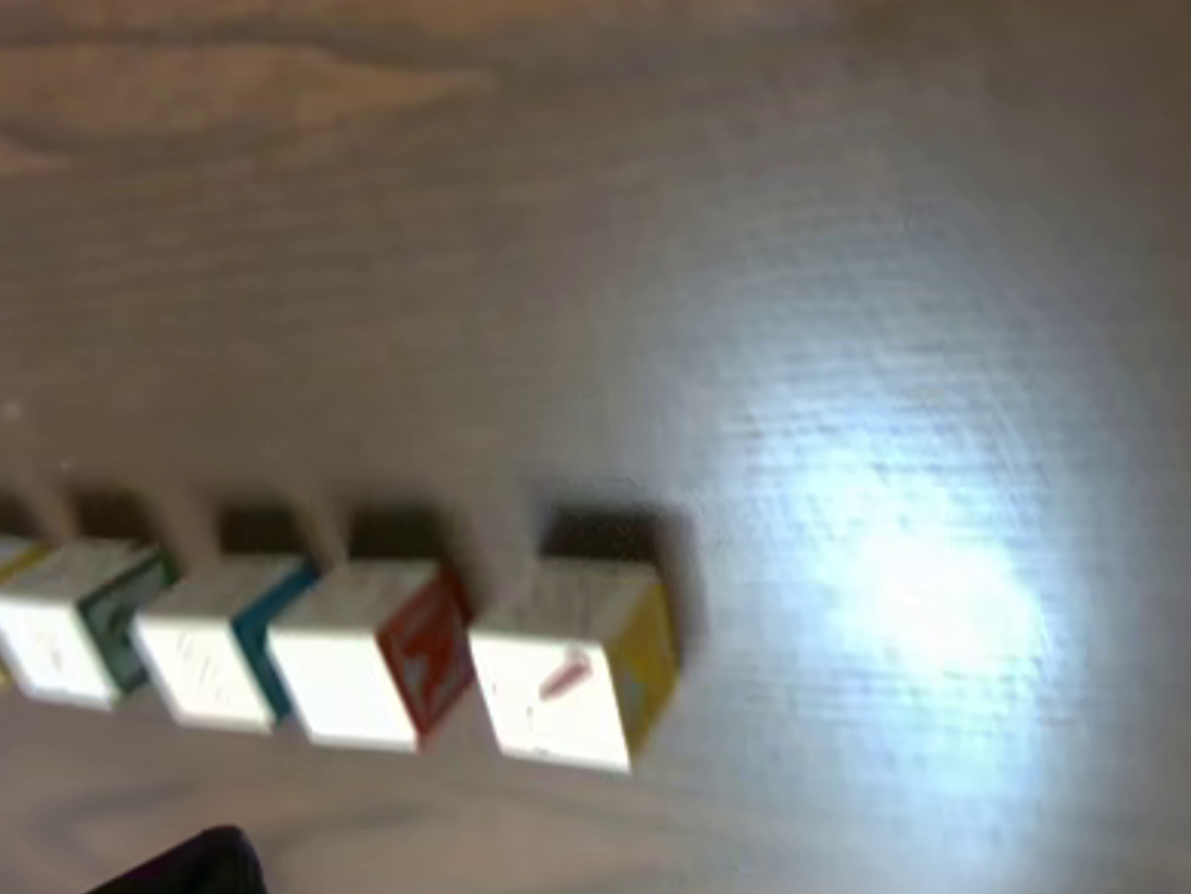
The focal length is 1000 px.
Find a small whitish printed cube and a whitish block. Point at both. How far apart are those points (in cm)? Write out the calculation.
Small whitish printed cube: at (574, 644), depth ≈ 18.9 cm
Whitish block: at (62, 607), depth ≈ 23.4 cm
Gap in the image plane ≈ 13.0 cm
Depth gap = 23.4 − 18.9 = 4.5 cm
Total distance = √(gap in the image plane² + depth gap²) = √(13.0² + 4.5²) = 13.8 cm
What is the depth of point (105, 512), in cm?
25.7
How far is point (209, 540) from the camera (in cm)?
25.0
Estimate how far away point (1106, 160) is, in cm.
14.4
